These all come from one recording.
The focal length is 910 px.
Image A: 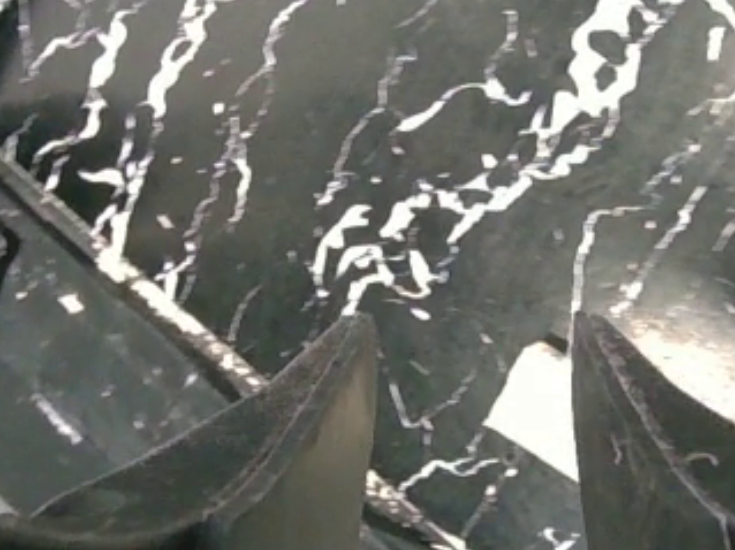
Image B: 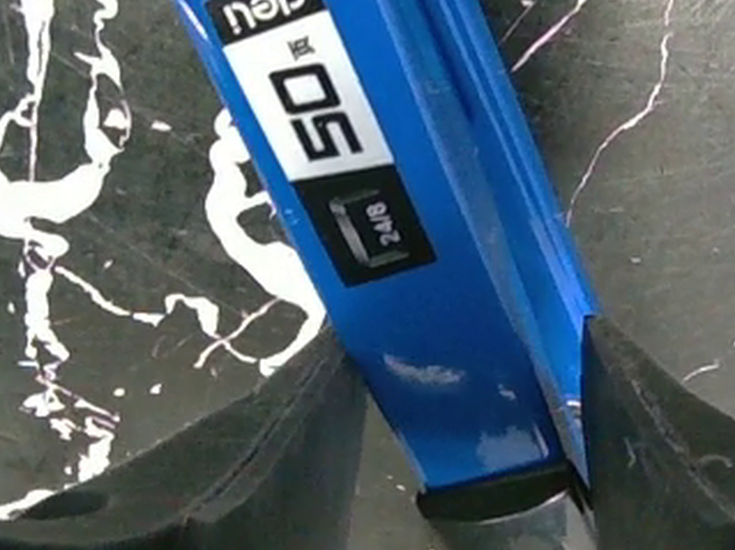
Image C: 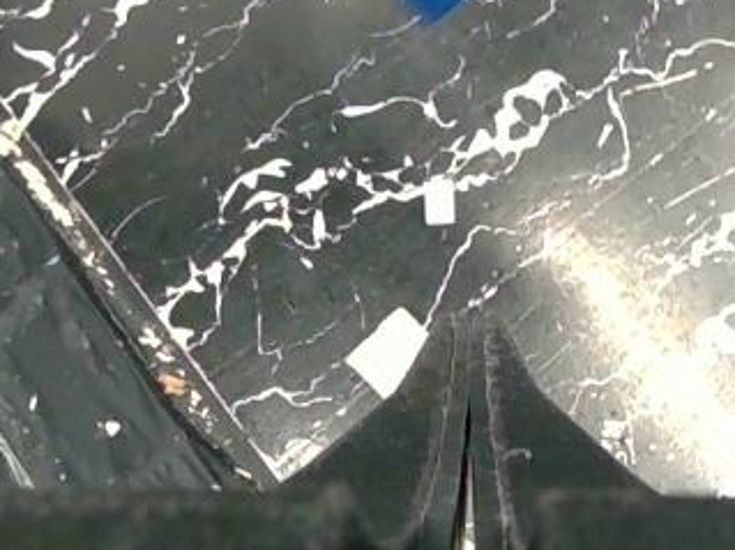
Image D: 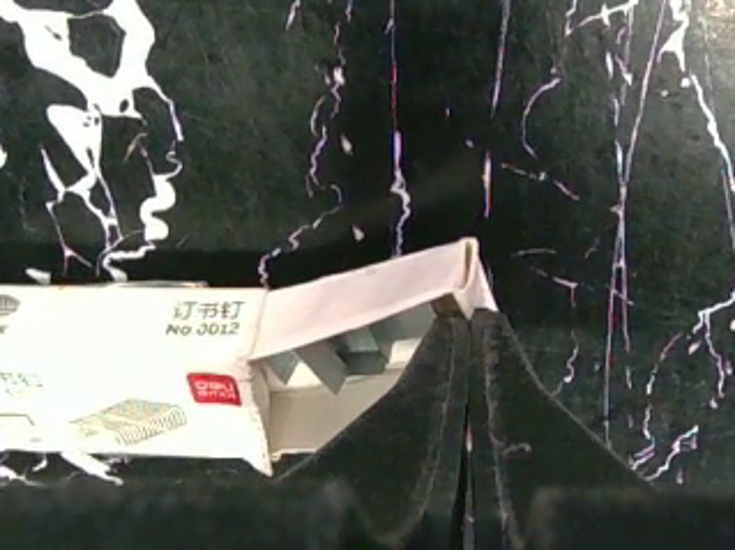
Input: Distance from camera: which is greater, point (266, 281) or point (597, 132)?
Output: Point (266, 281)
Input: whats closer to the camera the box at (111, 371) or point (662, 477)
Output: The box at (111, 371)
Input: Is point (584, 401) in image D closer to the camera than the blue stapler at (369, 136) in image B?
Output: Nope
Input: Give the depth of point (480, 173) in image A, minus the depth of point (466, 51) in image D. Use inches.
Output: 7.2 inches
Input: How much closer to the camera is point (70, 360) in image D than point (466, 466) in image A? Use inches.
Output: 6.9 inches
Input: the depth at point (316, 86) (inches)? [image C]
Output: 16.1 inches
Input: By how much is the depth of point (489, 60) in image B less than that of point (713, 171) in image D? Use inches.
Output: 0.8 inches
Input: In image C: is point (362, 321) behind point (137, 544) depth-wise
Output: Yep
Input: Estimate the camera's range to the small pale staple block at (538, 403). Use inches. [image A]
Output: 11.7 inches
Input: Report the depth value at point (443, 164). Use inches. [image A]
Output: 12.9 inches
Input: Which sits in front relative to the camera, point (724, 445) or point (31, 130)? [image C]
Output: Point (724, 445)
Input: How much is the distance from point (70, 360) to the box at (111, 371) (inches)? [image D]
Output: 0.3 inches
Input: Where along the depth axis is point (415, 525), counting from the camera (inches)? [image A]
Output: 13.6 inches
